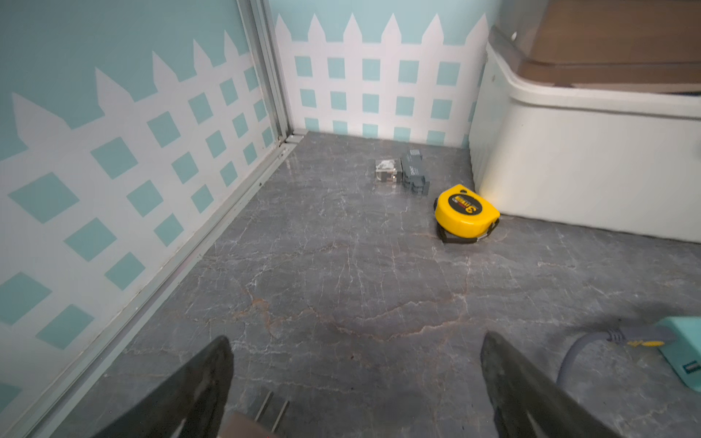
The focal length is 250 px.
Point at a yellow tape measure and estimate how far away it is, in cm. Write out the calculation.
Pixel: (466, 214)
Edge pixels: (442, 241), (480, 196)
Size in pixels = sqrt((480 - 442)^2 + (241 - 196)^2) = 59 px
Physical size ≈ 6.3 cm
Depth = focal length * physical size / size in pixels = 250 * 6.3 / 59 = 26.7 cm
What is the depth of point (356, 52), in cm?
39.2
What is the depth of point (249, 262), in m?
0.251
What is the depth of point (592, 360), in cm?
17.9
